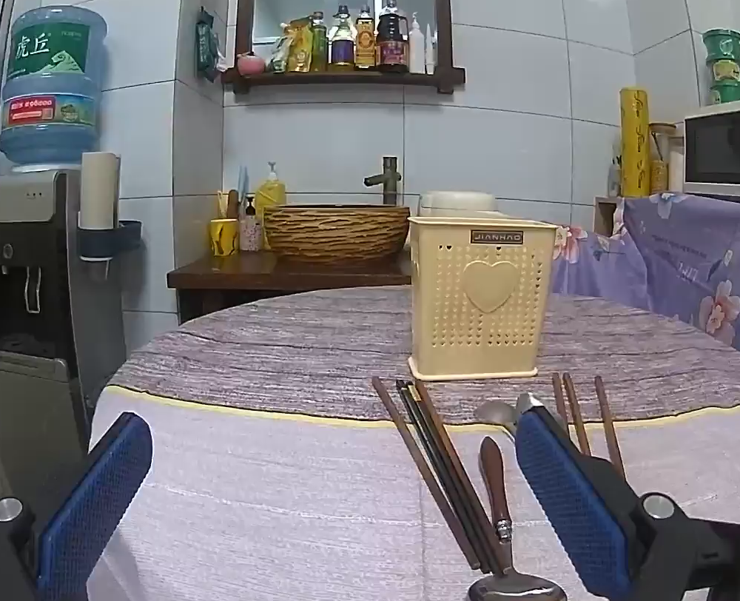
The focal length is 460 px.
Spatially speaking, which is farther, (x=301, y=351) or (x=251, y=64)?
(x=251, y=64)

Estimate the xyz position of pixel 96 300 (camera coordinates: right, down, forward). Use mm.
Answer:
(-646, 4, 939)

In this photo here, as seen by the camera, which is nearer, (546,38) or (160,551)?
(160,551)

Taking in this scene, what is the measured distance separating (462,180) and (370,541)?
4.432 ft

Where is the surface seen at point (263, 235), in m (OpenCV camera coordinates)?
(-0.316, -0.193, 1.323)

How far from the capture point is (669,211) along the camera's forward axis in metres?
1.022

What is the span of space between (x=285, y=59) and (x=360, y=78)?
24.1 cm

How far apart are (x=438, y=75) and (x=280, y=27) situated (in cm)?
56.0

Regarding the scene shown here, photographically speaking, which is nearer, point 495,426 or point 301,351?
point 495,426

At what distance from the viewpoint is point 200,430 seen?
0.330 m

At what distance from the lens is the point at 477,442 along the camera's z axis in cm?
32.8

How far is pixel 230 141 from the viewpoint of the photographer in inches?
54.51

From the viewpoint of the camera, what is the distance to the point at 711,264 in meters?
0.833

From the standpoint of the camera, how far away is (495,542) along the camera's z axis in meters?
0.218

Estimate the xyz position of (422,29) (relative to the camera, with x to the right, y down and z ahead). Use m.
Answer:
(0.193, -0.901, 1.319)

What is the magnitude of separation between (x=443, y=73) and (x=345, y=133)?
0.375 m

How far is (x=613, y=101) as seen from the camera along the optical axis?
137.0cm

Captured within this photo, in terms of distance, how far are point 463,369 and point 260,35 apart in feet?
4.522

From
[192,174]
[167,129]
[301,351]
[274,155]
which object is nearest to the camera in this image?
[301,351]

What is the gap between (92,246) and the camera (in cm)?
83.3

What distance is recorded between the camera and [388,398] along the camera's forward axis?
399 millimetres

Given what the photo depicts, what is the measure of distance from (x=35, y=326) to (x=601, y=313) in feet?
3.726

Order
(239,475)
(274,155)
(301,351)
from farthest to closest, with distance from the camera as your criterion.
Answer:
(274,155) → (301,351) → (239,475)
